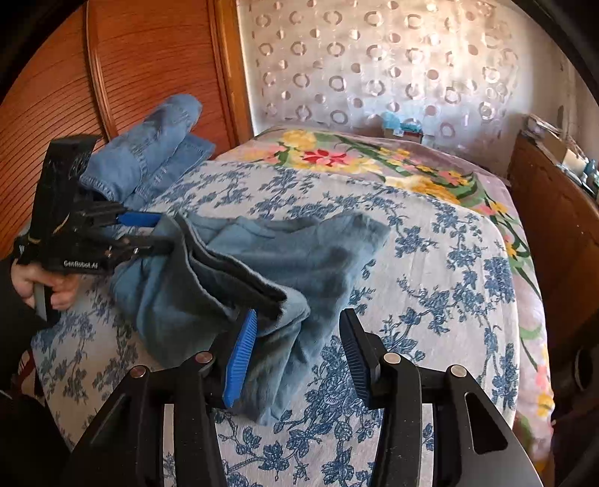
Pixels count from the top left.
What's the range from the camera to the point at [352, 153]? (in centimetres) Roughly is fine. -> 102 cm.
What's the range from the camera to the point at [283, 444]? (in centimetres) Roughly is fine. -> 11 cm.
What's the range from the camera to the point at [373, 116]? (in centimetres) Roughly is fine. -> 161 cm.
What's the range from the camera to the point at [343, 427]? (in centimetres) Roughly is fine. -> 12 cm.
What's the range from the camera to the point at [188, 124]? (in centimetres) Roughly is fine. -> 33 cm.
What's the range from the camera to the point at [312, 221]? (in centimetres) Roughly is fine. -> 24 cm.
